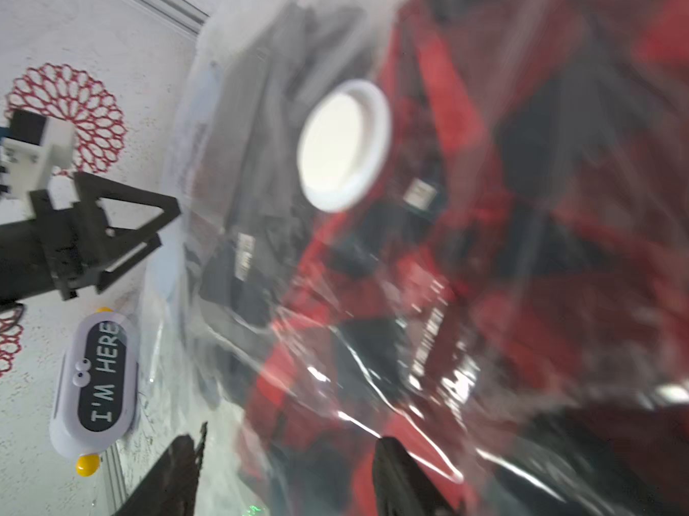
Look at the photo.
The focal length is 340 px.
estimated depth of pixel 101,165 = 53.9 centimeters.
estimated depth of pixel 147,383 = 46.3 centimeters.
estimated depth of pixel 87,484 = 58.5 centimeters.
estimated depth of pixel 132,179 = 57.6 centimeters.
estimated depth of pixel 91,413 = 43.2 centimeters.
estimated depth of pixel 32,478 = 52.2 centimeters.
